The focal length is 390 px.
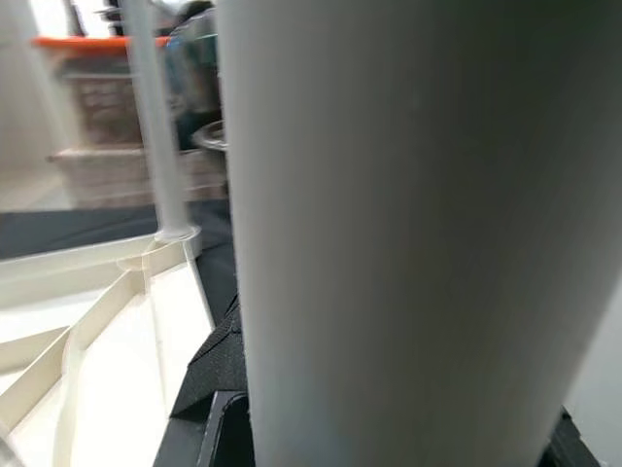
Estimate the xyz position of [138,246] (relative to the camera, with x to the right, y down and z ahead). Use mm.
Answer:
(-202, 21, 465)

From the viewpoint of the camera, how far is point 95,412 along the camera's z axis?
0.278 meters

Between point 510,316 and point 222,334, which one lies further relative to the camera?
point 222,334

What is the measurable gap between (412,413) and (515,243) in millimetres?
30

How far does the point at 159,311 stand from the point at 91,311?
0.059m

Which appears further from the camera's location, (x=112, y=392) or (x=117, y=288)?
(x=117, y=288)

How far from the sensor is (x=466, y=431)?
2.30 inches

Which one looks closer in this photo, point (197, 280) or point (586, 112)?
point (586, 112)

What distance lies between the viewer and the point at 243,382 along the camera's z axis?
0.066 m

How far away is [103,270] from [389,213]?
0.477 m

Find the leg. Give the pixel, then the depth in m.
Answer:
(408, 233), 0.046 m

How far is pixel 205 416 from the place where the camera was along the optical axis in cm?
6.4

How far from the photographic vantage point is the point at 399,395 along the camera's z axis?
0.056 metres

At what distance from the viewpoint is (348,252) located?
4.9 centimetres

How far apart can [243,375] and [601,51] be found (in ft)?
0.212

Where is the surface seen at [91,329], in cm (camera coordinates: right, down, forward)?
(-19.5, 9.0, 35.0)

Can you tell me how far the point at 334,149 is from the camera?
1.75 inches

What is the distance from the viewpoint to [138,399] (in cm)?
29.1
